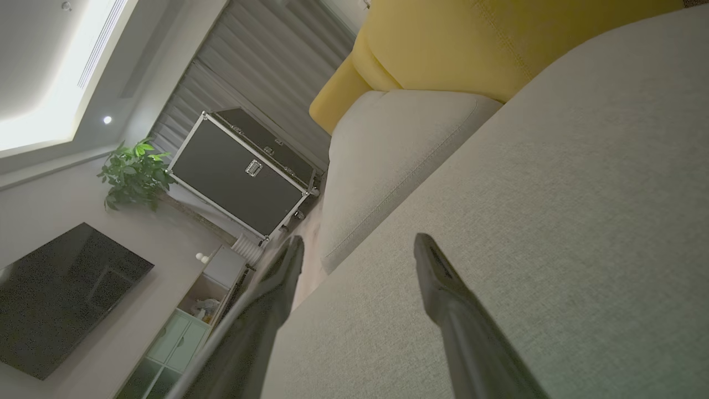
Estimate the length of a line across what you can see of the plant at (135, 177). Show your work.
Actual span: about 77.9 cm
Opposite edges: (113, 209), (155, 150)
Apparent span = sqrt((155 - 113)^2 + (209 - 150)^2) = 72 px
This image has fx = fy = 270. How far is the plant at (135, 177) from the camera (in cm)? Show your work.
Depth = focal length * actual span / apparent span = 270 * 77.9 / 72 = 292.1 cm
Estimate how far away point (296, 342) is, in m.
0.393
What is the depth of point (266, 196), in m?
2.697
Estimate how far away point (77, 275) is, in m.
2.054
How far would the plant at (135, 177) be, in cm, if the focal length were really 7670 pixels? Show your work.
Depth = focal length * actual span / apparent span = 7670 * 77.9 / 72 = 8298.5 cm
